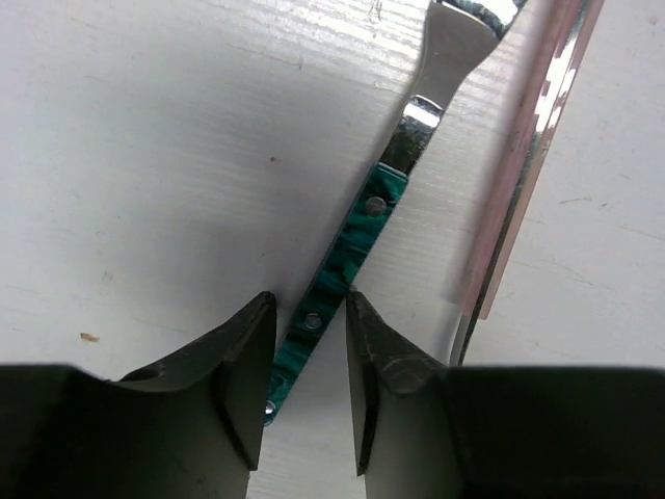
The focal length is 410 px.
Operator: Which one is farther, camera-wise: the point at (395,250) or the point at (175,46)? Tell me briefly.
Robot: The point at (395,250).
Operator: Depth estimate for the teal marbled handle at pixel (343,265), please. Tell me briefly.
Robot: 5 in from the camera.
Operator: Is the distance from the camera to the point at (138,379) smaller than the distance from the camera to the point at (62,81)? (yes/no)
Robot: Yes
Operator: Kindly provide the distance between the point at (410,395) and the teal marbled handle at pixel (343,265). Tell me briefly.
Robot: Straight line: 4 in.
